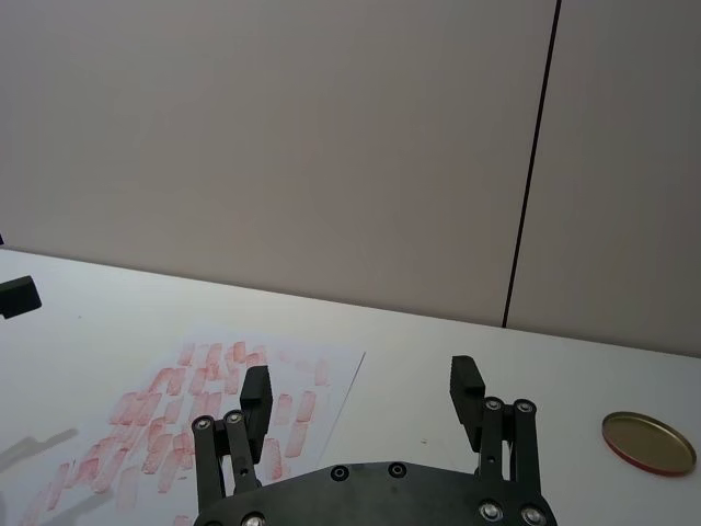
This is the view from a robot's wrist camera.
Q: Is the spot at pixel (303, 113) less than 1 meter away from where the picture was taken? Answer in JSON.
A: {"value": true}
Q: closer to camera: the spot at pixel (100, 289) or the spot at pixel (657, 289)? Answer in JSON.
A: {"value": "spot at pixel (657, 289)"}
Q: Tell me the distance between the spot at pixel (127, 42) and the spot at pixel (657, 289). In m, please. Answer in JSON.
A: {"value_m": 0.692}
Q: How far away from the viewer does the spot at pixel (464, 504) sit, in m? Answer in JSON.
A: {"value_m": 0.093}
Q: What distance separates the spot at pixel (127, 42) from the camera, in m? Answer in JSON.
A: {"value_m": 0.533}
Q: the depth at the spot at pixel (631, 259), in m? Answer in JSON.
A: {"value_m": 0.469}
